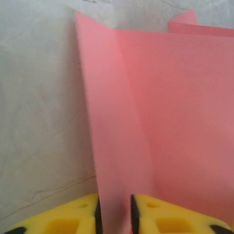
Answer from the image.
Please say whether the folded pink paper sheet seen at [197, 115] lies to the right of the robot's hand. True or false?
True.

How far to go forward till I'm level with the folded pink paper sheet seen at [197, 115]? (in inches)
Approx. 1.1in.

